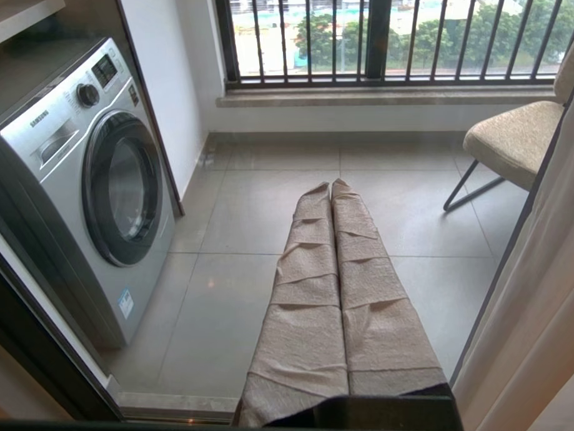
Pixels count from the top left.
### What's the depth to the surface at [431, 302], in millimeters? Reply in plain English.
From the viewpoint of this photo, the surface at [431, 302] is 1436 mm away.

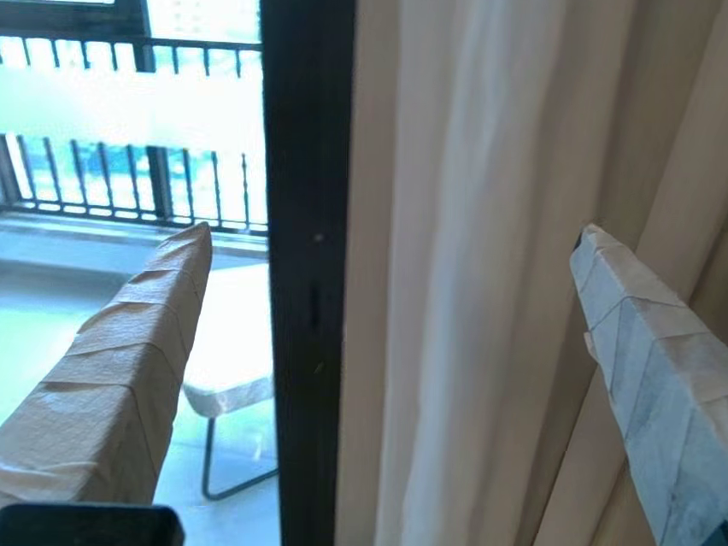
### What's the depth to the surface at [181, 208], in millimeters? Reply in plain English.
From the viewpoint of this photo, the surface at [181, 208] is 2393 mm away.

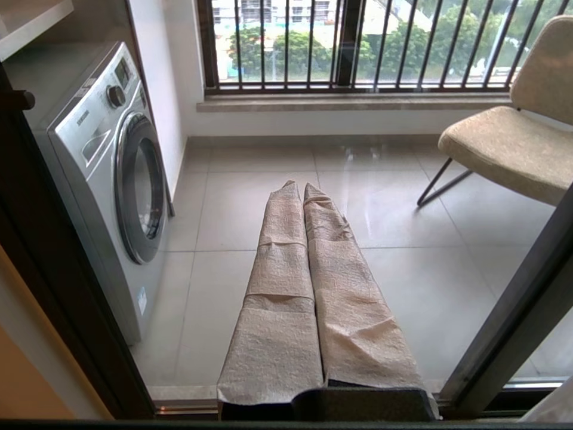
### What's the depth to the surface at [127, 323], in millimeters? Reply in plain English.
From the viewpoint of this photo, the surface at [127, 323] is 1223 mm away.

